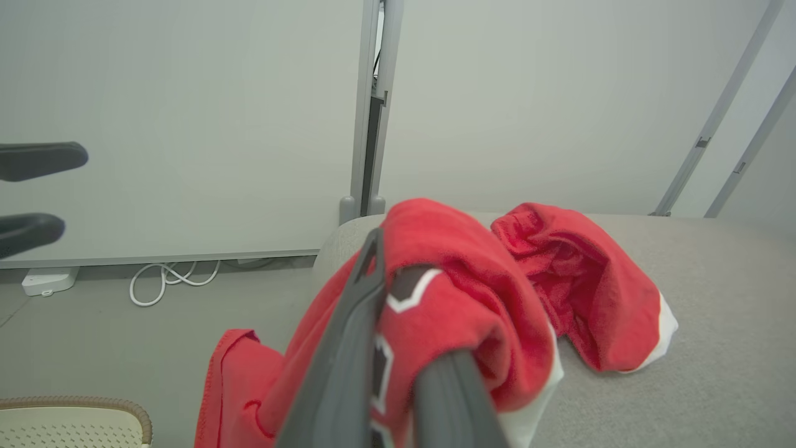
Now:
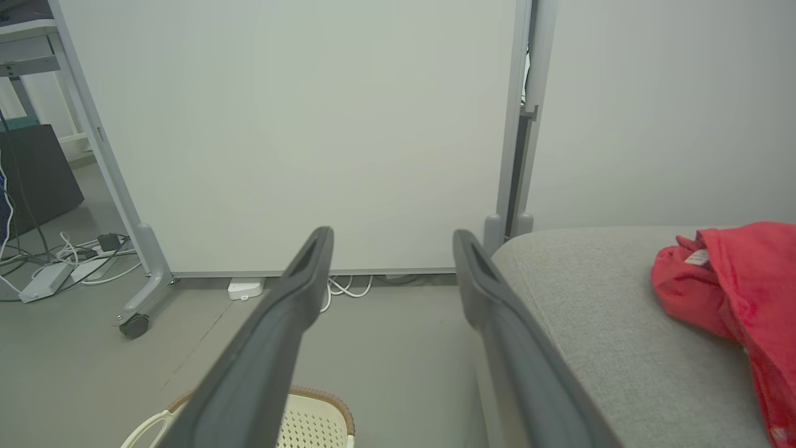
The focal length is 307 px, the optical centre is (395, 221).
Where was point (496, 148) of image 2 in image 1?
[348, 130]
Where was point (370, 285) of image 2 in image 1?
[217, 271]
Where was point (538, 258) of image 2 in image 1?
[357, 243]
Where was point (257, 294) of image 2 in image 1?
[66, 288]
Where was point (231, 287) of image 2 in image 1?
[27, 281]
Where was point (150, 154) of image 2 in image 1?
out of view
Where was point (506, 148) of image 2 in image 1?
[358, 131]
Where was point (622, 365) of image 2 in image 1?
hidden
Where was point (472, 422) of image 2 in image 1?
hidden
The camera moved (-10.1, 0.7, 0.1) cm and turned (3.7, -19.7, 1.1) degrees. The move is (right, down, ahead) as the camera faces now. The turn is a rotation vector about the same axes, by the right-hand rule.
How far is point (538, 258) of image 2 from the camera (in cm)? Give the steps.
Match in image 1: (357, 243)
Lens distortion: small
With the camera's turn undone = (357, 243) rotated by (-3.7, 19.7, -1.1) degrees = (465, 264)
Shift in x = 465 - 538 = -73 px
Pixels from centre = 465 - 395 = 70 px
Depth = (focal length · move right - pixels from centre · move ahead) / shift = (307 · (-10.1) - 70 · 0.1) / (-73) = (-3100.7 - 7) / (-73) = -3107.7 / (-73) = 42.6 cm
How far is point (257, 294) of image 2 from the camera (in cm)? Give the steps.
Match in image 1: (66, 288)
Lens distortion: too large to triangulate
Estimated depth ≈ 91.4 cm
